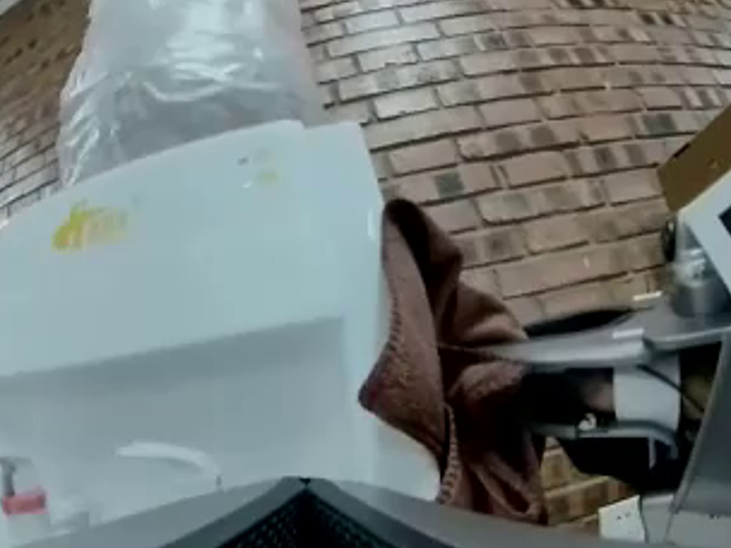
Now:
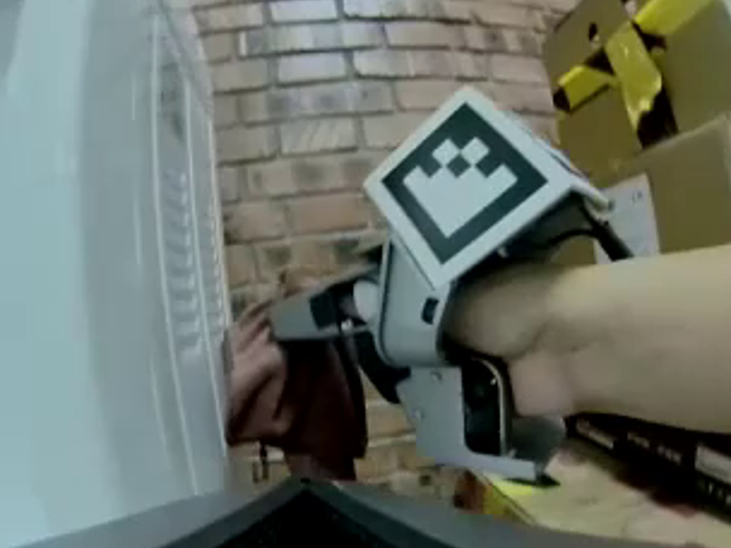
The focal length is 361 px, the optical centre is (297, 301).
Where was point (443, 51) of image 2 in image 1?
[560, 179]
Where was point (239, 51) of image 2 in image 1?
hidden
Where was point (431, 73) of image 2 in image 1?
[553, 205]
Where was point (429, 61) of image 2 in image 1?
[549, 192]
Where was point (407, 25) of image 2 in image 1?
[522, 155]
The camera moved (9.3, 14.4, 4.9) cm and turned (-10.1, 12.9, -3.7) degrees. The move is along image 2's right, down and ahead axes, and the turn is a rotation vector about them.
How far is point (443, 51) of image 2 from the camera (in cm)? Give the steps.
Match in image 1: (560, 179)
Lens distortion: too large to triangulate
Estimated depth ~ 51.8 cm
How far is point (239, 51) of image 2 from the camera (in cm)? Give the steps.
Match in image 1: hidden, so can't triangulate
Estimated depth ~ 51.4 cm
